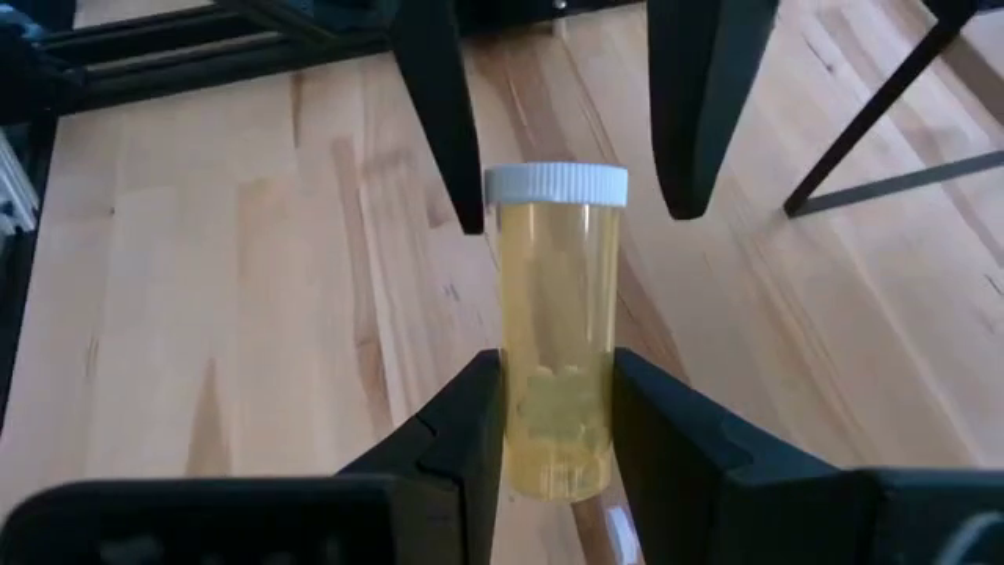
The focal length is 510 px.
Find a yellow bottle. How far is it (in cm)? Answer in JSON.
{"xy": [559, 201], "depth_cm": 8.9}
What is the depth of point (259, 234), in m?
0.35
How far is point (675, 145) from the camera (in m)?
0.10
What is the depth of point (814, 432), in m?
0.29
